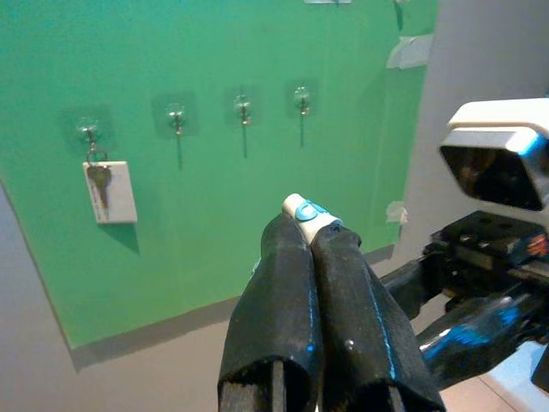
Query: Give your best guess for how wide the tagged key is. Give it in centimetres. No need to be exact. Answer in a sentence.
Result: The tagged key has a width of 5 cm.
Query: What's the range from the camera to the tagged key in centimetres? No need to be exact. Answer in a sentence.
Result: Measured from the camera, the tagged key is 42 cm away.
